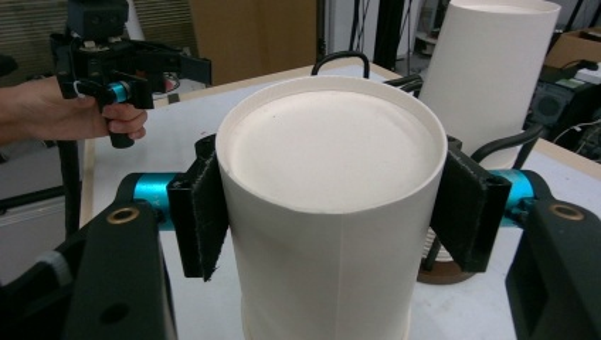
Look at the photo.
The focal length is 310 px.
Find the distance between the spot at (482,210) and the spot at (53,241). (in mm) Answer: Roughly 1410 millimeters.
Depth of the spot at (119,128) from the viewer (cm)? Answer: Roughly 32.7 centimeters.
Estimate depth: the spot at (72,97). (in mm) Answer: Roughly 244 millimeters.
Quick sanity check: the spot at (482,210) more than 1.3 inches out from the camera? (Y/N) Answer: Y.
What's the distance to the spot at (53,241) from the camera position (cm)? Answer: Roughly 110.0 centimeters.
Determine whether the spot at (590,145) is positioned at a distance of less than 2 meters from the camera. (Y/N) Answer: Y.
